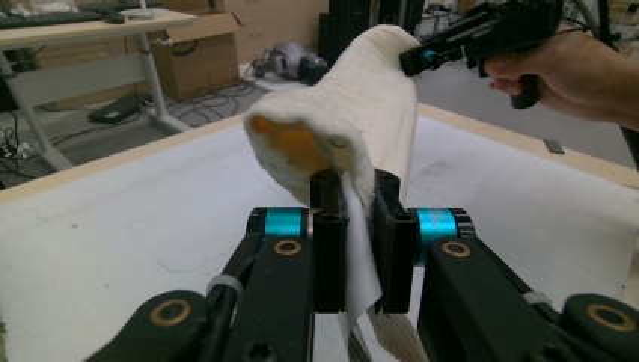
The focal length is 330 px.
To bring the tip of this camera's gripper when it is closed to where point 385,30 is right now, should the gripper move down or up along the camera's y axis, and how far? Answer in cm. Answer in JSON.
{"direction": "up", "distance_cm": 14.6}

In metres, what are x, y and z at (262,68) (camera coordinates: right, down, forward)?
(-0.468, -0.926, 2.690)

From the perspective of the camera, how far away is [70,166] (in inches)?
58.61

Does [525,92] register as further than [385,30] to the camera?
Yes

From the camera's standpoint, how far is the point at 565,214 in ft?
1.19

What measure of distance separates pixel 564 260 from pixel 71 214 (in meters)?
0.50

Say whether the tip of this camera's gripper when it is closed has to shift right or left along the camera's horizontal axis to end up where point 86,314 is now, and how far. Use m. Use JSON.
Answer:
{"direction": "left", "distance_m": 0.191}

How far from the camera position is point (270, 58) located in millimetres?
2665

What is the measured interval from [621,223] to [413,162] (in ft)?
0.76

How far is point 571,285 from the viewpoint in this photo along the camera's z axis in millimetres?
282

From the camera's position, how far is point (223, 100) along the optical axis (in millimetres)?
2405

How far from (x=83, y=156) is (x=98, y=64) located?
487 mm

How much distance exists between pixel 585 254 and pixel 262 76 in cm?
270.7

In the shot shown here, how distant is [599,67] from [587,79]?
0.01 m

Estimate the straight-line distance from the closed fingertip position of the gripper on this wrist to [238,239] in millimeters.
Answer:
233

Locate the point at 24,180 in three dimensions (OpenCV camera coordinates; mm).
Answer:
(-1383, -4, 1521)

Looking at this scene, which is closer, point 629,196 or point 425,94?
point 629,196

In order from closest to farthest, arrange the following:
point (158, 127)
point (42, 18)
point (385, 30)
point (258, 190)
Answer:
point (385, 30), point (258, 190), point (42, 18), point (158, 127)

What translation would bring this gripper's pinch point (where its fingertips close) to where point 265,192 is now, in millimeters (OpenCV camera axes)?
(-73, 6, 273)

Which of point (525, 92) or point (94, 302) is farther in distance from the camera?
point (525, 92)

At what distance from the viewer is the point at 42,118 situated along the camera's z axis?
6.897 ft

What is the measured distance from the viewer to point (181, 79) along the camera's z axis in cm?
230.7

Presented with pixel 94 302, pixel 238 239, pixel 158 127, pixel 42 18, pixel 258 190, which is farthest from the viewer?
pixel 158 127

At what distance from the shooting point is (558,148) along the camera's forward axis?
1.707ft

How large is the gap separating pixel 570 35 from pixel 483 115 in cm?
222.8

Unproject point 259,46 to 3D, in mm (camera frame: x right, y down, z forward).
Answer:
(-557, -1258, 3039)

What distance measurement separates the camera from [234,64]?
100.99 inches
